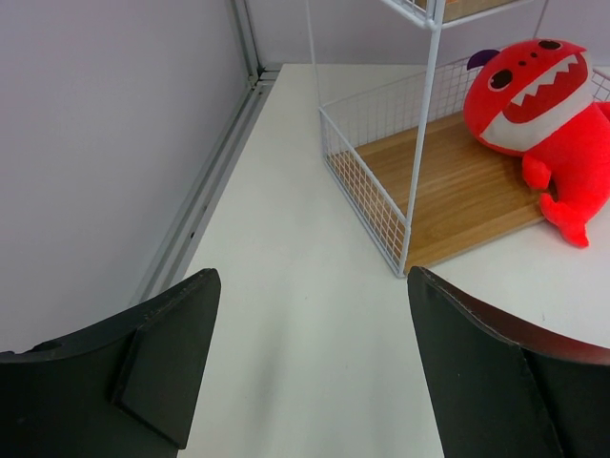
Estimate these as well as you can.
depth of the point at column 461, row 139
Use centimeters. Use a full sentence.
In this image, the depth of the point at column 461, row 139 is roughly 46.5 centimeters.

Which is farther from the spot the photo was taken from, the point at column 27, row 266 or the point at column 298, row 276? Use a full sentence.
Between the point at column 27, row 266 and the point at column 298, row 276, the object deeper in the scene is the point at column 298, row 276.

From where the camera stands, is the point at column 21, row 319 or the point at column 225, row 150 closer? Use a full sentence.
Comparing the point at column 21, row 319 and the point at column 225, row 150, the smaller distance from the camera belongs to the point at column 21, row 319.

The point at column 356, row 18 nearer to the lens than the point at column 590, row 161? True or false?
False.

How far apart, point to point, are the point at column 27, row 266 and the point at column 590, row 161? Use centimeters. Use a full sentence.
A string stretched from the point at column 27, row 266 to the point at column 590, row 161 would measure 50.7 centimeters.

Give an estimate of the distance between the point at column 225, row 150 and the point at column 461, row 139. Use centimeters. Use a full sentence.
Measured in 3D, the distance from the point at column 225, row 150 to the point at column 461, row 139 is 32.6 centimeters.

